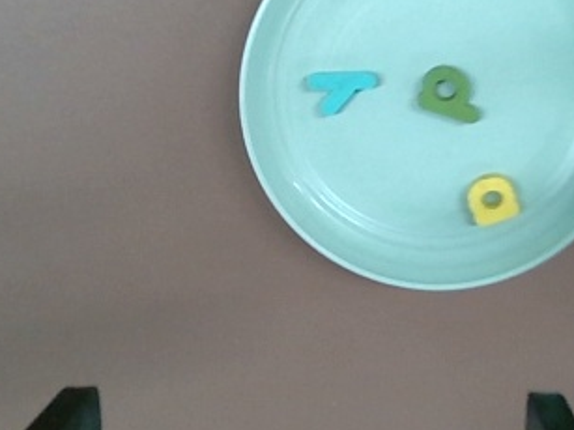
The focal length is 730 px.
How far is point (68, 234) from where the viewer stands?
429 millimetres

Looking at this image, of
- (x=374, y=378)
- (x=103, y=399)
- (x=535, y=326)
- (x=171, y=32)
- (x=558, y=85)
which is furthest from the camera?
(x=103, y=399)

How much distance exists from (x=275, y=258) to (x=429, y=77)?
13.5 centimetres

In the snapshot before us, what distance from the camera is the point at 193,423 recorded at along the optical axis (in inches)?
18.17

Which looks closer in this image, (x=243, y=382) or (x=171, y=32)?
(x=171, y=32)

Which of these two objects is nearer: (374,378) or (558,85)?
(558,85)

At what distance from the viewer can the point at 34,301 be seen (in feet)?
1.468

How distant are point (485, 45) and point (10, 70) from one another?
0.252 meters

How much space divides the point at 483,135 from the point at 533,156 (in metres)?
0.029

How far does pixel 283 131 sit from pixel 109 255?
130 mm

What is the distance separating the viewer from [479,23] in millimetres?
348

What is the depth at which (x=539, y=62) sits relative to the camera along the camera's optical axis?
0.350 m

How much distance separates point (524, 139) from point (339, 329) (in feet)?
0.500

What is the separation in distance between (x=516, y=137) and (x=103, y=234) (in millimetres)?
236

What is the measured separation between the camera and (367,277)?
38.2 centimetres

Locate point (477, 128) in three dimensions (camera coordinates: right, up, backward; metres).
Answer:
(0.099, 0.045, -0.367)

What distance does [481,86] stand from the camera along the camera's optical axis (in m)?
0.359

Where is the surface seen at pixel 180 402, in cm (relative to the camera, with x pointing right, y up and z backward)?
(-6.3, -11.2, -45.8)

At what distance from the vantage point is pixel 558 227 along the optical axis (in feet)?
1.200

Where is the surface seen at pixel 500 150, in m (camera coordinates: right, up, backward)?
(0.112, 0.034, -0.370)

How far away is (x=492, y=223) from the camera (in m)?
0.381

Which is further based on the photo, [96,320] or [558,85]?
[96,320]

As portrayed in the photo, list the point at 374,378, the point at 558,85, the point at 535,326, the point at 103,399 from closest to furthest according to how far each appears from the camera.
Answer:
the point at 558,85
the point at 535,326
the point at 374,378
the point at 103,399
